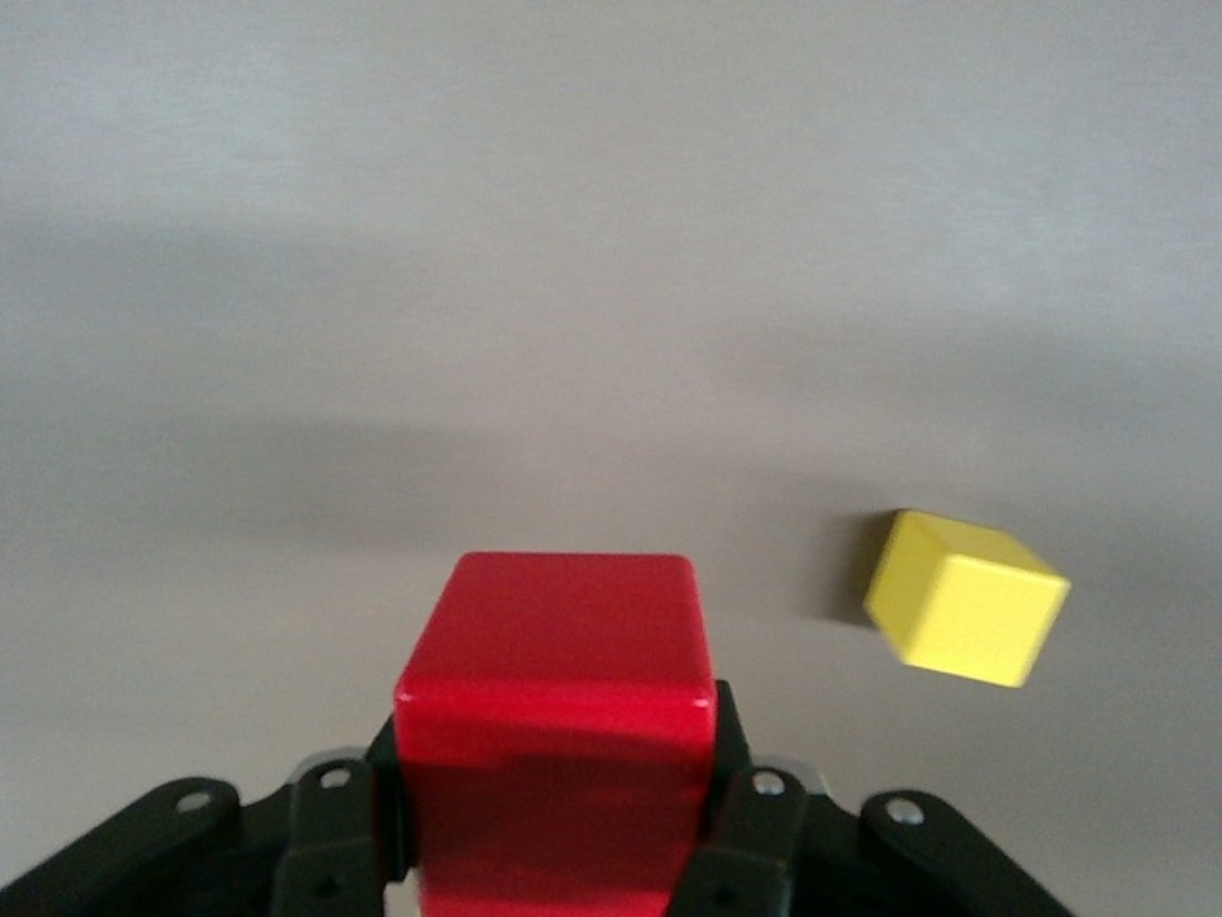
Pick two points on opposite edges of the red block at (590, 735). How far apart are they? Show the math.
Real size ≈ 4.9 cm
Opposite edges: (398, 735), (713, 735)
Size in the image = 713 − 398 = 315 px
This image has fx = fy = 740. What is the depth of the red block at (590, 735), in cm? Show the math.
Depth = focal length × real size / size in the image = 740 × 4.9 / 315 = 11.5 cm
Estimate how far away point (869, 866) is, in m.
0.104
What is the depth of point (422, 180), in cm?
28.9
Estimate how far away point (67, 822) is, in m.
0.385
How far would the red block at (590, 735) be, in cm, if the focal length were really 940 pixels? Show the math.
Depth = focal length × real size / size in the image = 940 × 4.9 / 315 = 14.6 cm
